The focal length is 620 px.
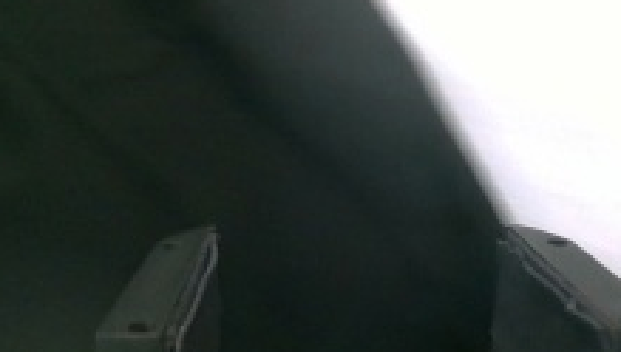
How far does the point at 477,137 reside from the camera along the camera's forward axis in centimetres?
16.1

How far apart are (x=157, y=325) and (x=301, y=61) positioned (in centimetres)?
11.5

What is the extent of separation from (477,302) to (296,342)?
37 millimetres

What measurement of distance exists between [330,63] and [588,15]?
7.5cm

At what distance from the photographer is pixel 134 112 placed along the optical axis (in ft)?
0.570

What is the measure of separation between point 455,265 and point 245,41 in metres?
0.090

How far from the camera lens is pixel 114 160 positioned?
16.7 cm

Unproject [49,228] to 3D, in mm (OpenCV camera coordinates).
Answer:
(-67, 14, 156)

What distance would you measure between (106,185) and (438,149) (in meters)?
0.086

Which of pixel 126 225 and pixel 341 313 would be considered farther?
pixel 126 225

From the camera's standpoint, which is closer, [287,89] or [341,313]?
[341,313]

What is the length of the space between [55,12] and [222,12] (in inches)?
2.14

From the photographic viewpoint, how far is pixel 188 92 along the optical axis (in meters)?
0.175

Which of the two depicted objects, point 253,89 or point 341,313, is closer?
point 341,313

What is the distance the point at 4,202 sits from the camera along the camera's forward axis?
0.531ft

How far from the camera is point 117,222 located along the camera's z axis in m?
0.156

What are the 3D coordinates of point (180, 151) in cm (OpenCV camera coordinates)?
(-3.5, -0.6, 16.5)

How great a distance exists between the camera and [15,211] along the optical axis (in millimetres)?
160

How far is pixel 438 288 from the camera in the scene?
0.405 ft

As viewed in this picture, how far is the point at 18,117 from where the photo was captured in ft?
0.577

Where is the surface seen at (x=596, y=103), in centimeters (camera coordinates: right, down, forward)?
(7.5, -1.9, 16.4)
